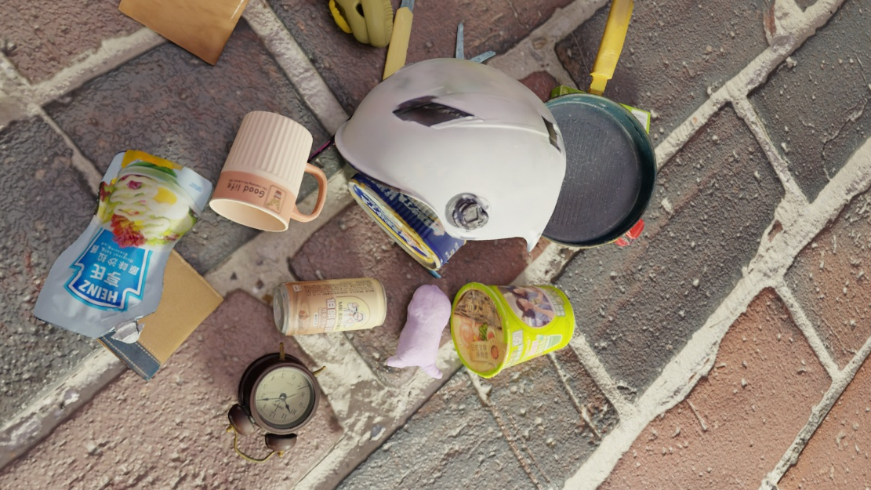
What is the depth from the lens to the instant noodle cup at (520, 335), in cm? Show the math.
Edge pixels: (449, 327), (575, 327)
Physical size across the line of sight ≈ 15.2 cm
Size in pixels = 575 - 449 = 126 px
Focal length ≈ 720 px
Depth = focal length · physical size / size in pixels = 720 · 15.2 / 126 = 86.9 cm
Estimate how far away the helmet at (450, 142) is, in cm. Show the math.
Edge pixels: (371, 90), (551, 217)
Physical size across the line of sight ≈ 23.9 cm
Size in pixels = √((551 - 371)² + (217 - 90)²) = 220 px
Depth = focal length · physical size / size in pixels = 720 · 23.9 / 220 = 78.2 cm
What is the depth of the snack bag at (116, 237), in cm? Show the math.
Edge pixels: (165, 159), (81, 335)
Physical size across the line of sight ≈ 19.4 cm
Size in pixels = √((165 - 81)² + (335 - 159)²) = 195 px
Depth = focal length · physical size / size in pixels = 720 · 19.4 / 195 = 71.6 cm
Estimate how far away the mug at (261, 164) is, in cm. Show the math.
Edge pixels: (292, 119), (249, 227)
Physical size across the line of sight ≈ 12.5 cm
Size in pixels = √((292 - 249)² + (227 - 119)²) = 116 px
Depth = focal length · physical size / size in pixels = 720 · 12.5 / 116 = 77.6 cm
